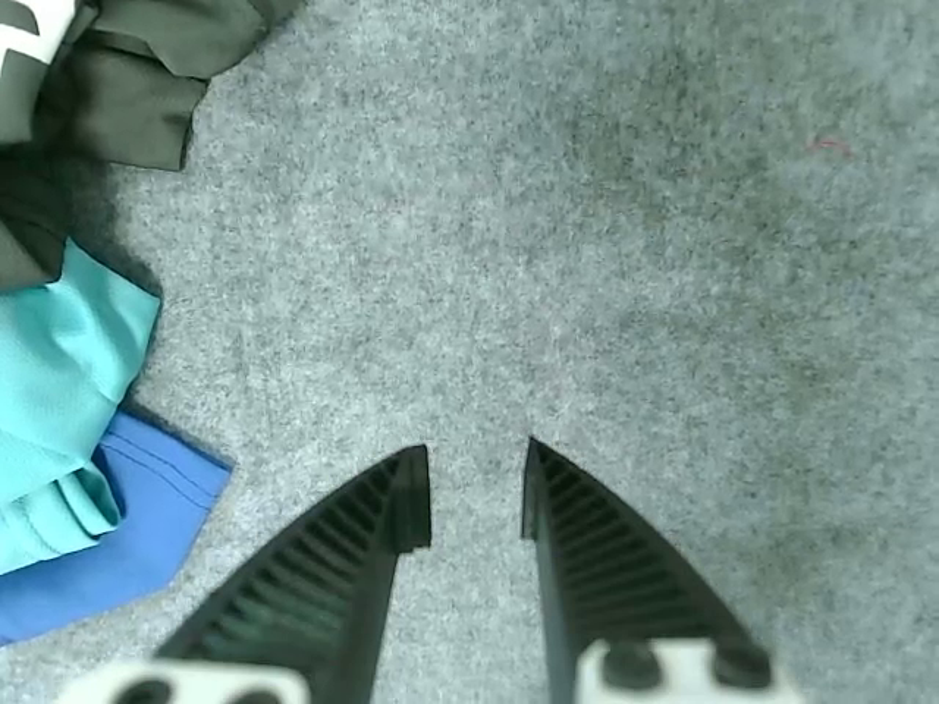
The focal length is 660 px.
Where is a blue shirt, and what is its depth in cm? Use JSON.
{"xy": [126, 534], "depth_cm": 24.6}
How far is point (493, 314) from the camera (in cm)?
22.6
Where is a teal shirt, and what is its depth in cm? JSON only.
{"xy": [59, 395], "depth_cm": 21.1}
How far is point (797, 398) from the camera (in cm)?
23.1
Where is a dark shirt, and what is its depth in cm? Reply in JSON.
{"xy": [126, 72], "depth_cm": 19.8}
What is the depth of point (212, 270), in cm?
22.4
